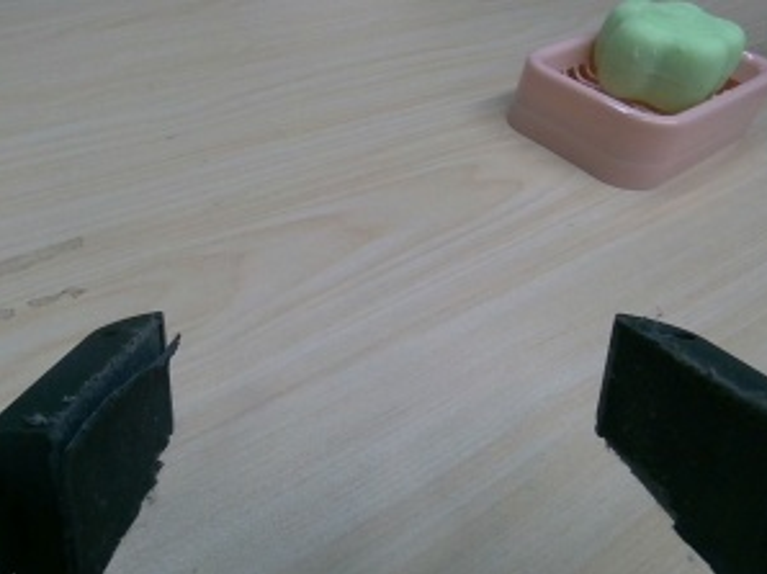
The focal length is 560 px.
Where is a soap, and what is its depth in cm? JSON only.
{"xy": [670, 52], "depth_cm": 25.6}
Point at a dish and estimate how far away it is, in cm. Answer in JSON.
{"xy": [575, 122], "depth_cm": 26.3}
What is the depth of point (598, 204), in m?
0.251
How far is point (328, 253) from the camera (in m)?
0.219
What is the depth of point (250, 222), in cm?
22.9
